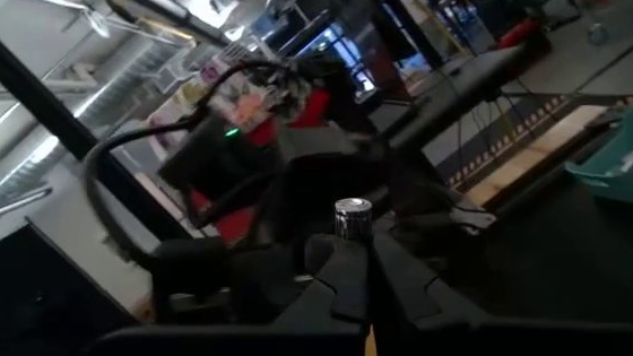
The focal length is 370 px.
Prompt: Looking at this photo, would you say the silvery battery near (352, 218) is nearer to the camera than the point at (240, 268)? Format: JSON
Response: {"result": true}

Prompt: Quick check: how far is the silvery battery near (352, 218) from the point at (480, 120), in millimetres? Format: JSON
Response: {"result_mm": 3476}

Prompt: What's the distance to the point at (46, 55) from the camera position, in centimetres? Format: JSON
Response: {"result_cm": 355}

